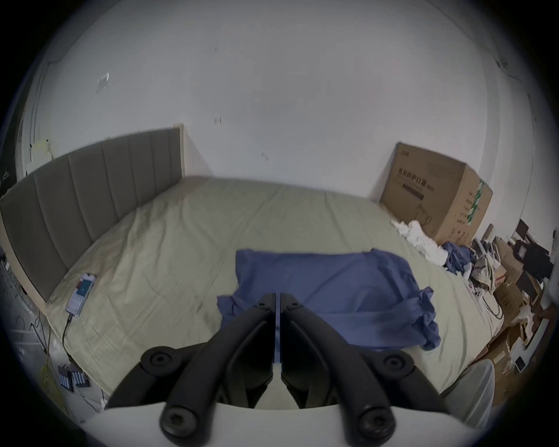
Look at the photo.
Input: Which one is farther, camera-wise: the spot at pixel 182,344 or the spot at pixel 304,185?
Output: the spot at pixel 304,185
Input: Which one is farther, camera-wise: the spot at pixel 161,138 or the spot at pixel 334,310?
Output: the spot at pixel 161,138
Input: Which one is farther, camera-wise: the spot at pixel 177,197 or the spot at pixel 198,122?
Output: the spot at pixel 198,122
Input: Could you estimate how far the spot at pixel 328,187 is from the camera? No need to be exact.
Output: around 1132 mm
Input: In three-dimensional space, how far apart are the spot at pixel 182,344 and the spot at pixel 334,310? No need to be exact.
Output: around 334 mm
